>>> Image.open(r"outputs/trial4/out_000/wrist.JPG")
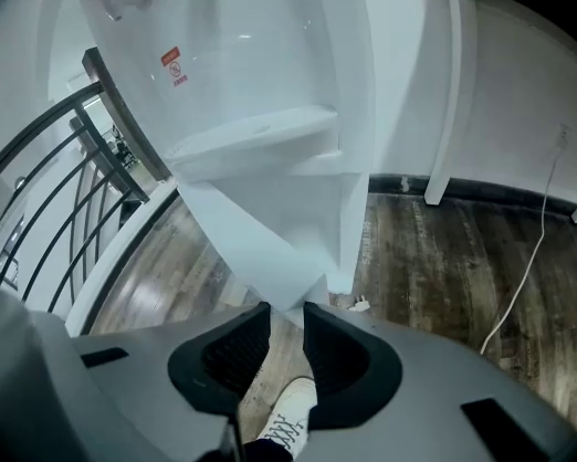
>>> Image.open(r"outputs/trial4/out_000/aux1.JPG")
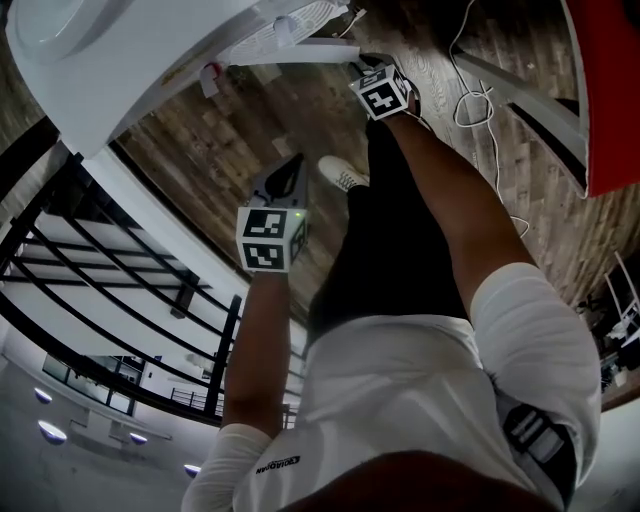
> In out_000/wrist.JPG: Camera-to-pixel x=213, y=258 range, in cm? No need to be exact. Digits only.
66
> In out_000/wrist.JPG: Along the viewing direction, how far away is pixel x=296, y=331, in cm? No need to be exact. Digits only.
43
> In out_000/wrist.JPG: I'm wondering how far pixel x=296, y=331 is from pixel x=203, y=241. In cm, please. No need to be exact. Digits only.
57
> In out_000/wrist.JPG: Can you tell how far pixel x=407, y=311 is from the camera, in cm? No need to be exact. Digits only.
37
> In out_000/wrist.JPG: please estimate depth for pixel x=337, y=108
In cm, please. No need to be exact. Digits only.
11
